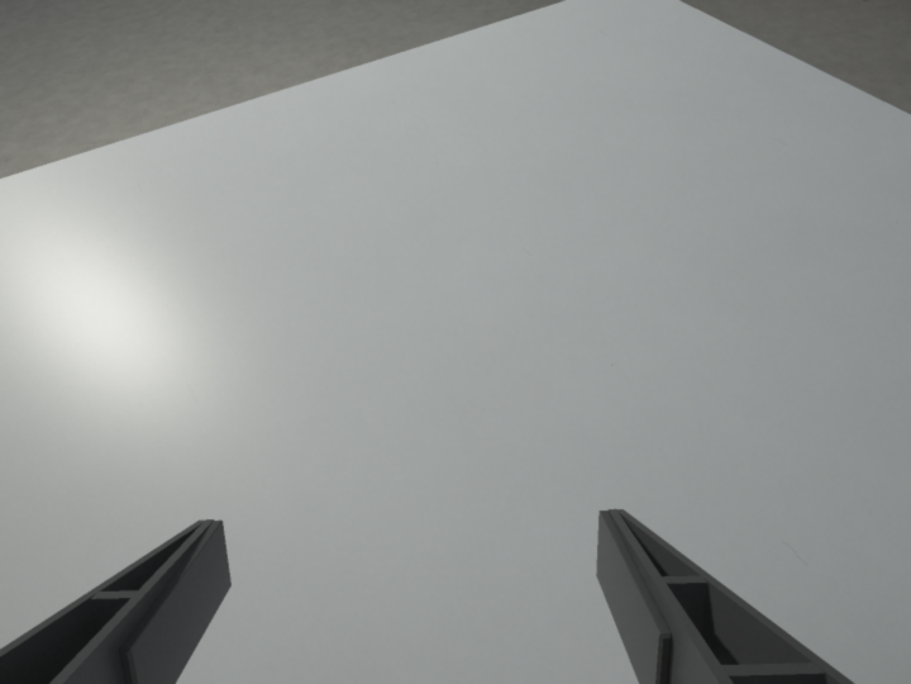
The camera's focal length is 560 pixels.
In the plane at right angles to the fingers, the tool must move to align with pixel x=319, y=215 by 0.09m to the left and 0.07m up.
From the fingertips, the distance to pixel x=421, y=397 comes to 0.19m.
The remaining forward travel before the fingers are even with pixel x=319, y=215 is 0.32m.
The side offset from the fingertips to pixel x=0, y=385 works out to 0.27m to the left.
